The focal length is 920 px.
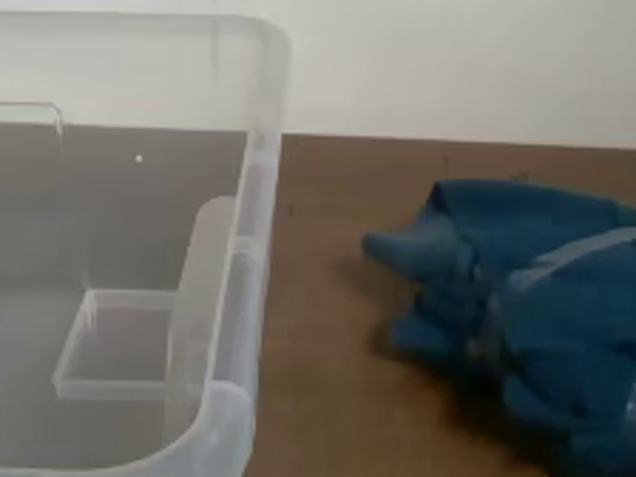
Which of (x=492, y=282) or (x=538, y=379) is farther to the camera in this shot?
(x=492, y=282)

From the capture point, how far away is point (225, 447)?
0.556ft

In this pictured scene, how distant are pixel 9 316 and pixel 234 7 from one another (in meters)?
0.27

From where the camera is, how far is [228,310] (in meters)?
0.20

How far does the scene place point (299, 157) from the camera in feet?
1.97

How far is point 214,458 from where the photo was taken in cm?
16.8

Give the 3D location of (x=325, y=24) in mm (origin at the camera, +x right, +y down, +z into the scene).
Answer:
(4, -139, 596)

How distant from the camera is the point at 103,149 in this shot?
15.85 inches

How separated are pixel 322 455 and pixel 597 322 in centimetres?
11.6

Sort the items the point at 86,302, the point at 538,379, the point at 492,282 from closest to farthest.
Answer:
1. the point at 538,379
2. the point at 492,282
3. the point at 86,302

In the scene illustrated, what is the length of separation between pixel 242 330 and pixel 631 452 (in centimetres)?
17.9

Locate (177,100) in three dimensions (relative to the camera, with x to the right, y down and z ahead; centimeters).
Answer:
(-6.0, -5.9, 39.1)

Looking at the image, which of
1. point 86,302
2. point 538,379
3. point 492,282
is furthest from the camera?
point 86,302

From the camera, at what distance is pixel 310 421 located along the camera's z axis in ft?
1.23

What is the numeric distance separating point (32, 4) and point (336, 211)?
245 mm

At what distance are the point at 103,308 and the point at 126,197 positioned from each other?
54 millimetres

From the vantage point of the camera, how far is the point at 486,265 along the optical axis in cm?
38.4

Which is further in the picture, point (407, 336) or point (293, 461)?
point (407, 336)

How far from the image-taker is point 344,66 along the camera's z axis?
0.61 metres

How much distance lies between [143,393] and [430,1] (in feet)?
1.09

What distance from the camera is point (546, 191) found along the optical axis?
43.7 cm

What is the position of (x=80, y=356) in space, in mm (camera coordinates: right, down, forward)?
(-103, 51, 398)
